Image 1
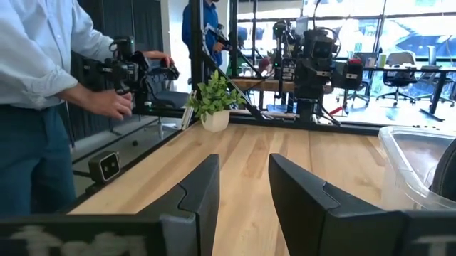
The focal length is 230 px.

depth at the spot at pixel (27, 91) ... 516 mm
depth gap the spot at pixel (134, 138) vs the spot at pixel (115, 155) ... 2686 mm
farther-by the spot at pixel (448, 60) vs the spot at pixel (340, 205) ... 3220 mm
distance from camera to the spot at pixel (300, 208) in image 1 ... 74 mm
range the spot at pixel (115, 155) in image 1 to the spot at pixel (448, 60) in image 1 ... 4531 mm
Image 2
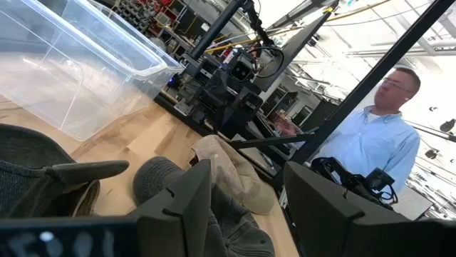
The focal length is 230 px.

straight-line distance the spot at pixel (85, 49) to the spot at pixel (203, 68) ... 327 mm
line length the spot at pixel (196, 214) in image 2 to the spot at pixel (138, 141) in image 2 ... 379 mm
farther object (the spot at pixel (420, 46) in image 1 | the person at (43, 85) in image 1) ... the spot at pixel (420, 46) in image 1
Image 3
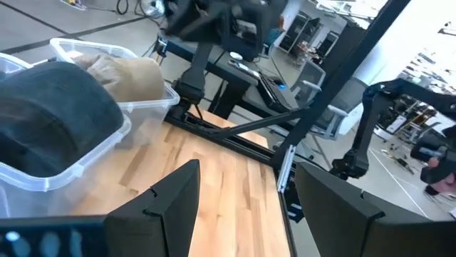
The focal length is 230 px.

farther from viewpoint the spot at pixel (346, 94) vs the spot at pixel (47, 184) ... the spot at pixel (346, 94)
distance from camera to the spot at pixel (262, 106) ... 1070 mm
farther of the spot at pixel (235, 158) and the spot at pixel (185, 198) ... the spot at pixel (235, 158)
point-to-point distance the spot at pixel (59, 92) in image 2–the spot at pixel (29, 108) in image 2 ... 53 mm
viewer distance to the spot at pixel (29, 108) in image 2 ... 300 mm
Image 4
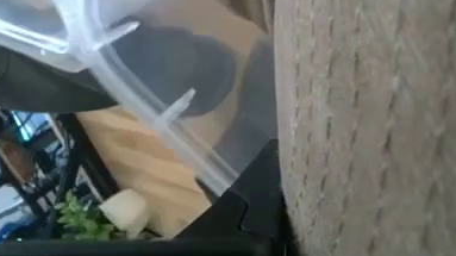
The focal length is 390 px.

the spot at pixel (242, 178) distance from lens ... 81 mm
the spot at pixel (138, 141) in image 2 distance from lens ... 418 mm
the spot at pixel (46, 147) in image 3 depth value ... 306 mm
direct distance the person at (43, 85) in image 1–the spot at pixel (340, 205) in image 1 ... 661 mm
